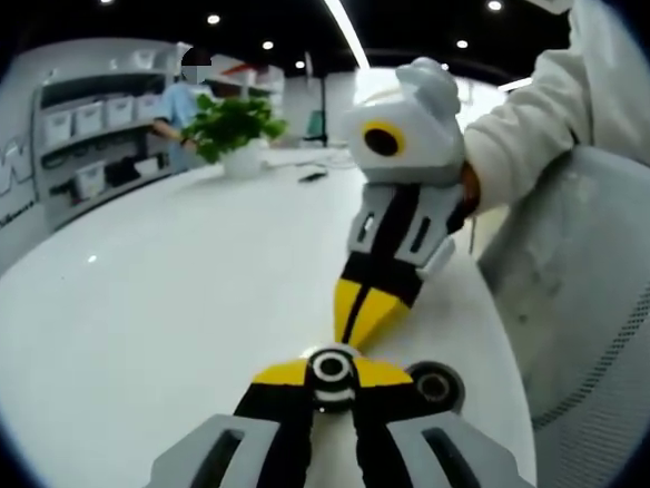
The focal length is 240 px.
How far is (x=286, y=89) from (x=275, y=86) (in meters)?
0.575

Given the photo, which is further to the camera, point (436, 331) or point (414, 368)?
point (436, 331)

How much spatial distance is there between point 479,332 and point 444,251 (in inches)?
3.45

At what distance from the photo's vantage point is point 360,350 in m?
0.150

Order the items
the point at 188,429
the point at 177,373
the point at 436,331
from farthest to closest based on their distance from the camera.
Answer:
1. the point at 436,331
2. the point at 177,373
3. the point at 188,429

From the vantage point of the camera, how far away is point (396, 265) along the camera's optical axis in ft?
0.460

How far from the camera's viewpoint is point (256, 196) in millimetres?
510

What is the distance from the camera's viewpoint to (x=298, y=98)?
168.07 inches

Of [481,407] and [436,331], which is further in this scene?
[436,331]

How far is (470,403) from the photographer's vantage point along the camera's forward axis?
100 millimetres

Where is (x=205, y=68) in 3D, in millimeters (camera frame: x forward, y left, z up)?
(2412, 1738, 2557)

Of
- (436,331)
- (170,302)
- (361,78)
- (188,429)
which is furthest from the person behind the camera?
(361,78)

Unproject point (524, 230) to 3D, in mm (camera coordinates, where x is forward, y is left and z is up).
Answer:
(200, -228, 18)

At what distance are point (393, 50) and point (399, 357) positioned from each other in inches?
194.35

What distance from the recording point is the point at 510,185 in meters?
0.176

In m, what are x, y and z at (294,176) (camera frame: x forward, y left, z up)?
(0.706, 0.094, 0.207)

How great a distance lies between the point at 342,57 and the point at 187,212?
17.141ft

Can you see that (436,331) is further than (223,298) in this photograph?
No

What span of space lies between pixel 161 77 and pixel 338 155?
83.91 inches

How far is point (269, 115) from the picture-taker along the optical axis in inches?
27.13

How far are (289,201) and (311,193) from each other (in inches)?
2.75

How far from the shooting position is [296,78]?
4.114m

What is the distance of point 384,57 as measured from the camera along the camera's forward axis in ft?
12.135
